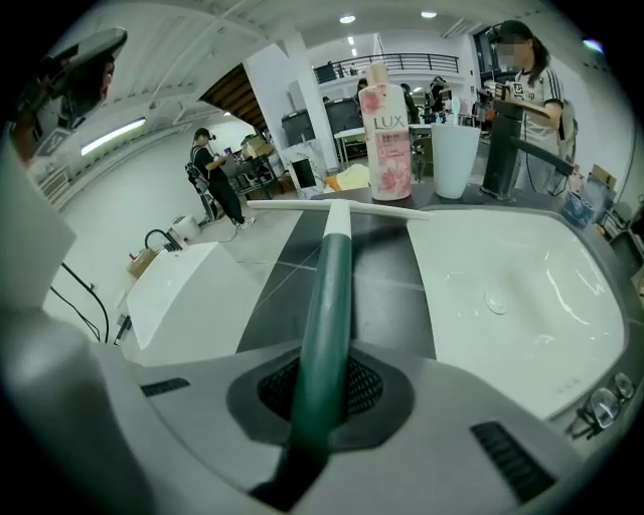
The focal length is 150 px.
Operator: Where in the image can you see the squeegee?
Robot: 328,302
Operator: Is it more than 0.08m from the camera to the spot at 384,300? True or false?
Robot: True.
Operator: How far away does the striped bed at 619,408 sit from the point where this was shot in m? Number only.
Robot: Not found.
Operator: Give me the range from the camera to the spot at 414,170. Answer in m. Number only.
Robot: 2.04
